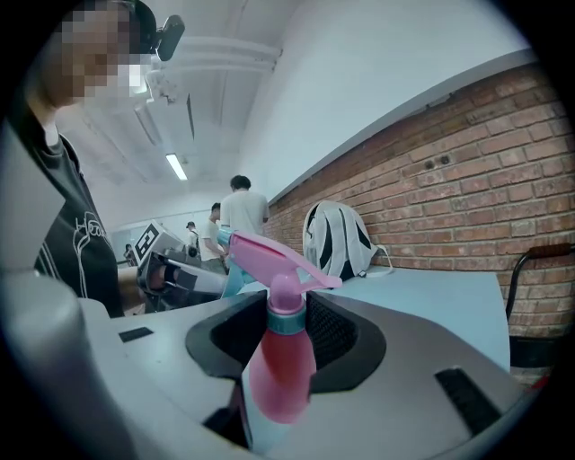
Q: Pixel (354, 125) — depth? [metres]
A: 0.508 metres, roughly.
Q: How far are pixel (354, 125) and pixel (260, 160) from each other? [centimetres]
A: I get 136.7 centimetres.
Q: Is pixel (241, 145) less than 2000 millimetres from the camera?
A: no
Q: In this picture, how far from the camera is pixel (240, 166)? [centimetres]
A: Roughly 287.8 centimetres from the viewpoint.
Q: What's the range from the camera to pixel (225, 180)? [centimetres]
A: I'd estimate 389.3 centimetres.
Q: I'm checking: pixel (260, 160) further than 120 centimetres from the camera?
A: yes
